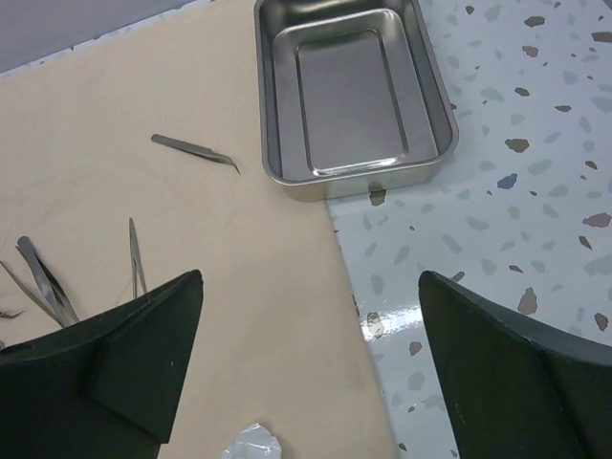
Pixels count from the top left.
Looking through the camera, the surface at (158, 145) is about 394 mm away.
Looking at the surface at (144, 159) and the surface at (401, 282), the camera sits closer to the surface at (401, 282).
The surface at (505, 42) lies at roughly 370 mm from the camera.
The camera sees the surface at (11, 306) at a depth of 353 mm.
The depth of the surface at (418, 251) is 309 mm.
